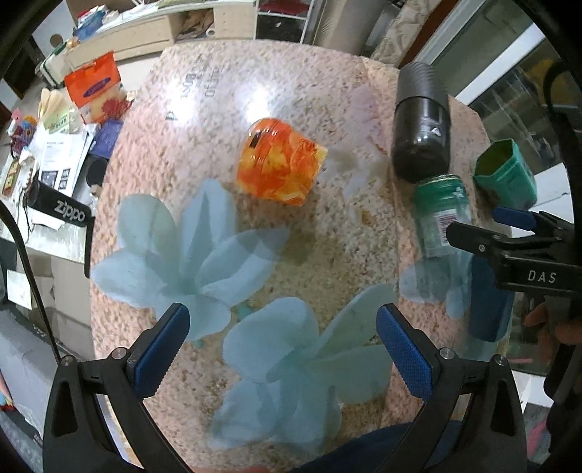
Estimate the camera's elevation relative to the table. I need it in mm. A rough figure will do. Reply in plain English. The camera is 192 millimeters above the table.
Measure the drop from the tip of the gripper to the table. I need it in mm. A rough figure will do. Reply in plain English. The fingertips are 59 millimeters off the table.
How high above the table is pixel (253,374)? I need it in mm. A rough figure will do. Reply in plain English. Pixel (253,374) is 0 millimeters above the table.
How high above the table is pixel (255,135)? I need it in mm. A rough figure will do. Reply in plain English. Measured up from the table, pixel (255,135) is at 64 millimeters.
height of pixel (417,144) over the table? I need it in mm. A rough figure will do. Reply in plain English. Relative to the table, the height of pixel (417,144) is 55 millimeters.
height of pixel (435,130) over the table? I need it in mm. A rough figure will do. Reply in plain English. Measured up from the table, pixel (435,130) is at 68 millimeters.
